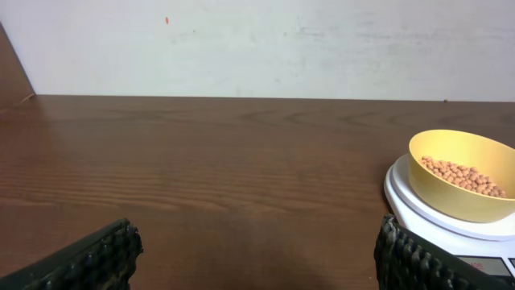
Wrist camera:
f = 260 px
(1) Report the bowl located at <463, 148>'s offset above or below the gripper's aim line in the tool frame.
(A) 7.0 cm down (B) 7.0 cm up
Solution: (A) 7.0 cm down
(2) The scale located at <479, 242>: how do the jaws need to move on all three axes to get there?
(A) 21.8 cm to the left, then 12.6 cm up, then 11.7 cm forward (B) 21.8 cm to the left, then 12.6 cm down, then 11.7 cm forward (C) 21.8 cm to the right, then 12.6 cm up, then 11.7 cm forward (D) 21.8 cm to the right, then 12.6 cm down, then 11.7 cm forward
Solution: (D) 21.8 cm to the right, then 12.6 cm down, then 11.7 cm forward
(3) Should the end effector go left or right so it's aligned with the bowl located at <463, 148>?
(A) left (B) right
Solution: (B) right
